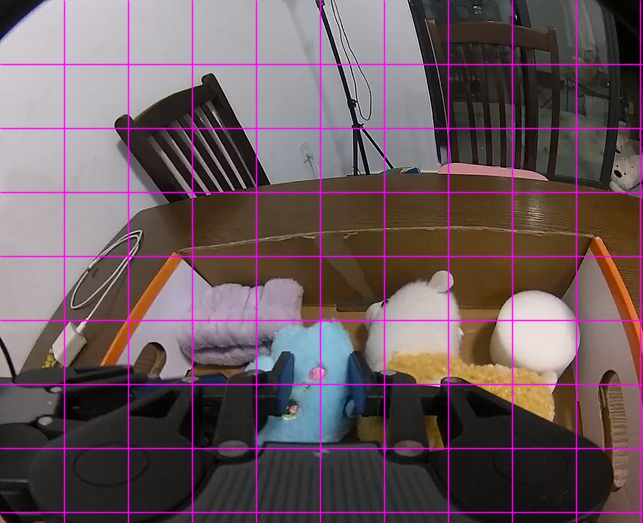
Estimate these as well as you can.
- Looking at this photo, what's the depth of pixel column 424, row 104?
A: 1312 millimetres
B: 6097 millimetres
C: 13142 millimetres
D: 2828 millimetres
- A
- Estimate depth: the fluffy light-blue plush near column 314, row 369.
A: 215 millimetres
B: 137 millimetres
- B
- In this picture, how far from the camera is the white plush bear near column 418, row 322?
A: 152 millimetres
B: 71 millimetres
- A
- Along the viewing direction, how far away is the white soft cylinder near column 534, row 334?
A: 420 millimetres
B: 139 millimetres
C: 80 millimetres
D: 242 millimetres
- B
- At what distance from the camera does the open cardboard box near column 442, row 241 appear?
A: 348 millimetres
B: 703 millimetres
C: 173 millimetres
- C
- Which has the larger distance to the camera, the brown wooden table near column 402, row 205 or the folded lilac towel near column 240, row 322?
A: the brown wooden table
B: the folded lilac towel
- A
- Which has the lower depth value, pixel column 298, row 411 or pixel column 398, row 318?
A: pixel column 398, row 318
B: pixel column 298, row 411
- B
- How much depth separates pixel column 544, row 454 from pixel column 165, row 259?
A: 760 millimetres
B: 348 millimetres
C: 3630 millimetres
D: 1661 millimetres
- B
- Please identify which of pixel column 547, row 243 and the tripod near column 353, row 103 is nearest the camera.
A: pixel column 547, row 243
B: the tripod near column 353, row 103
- A
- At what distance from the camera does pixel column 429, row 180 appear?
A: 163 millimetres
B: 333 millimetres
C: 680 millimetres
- B
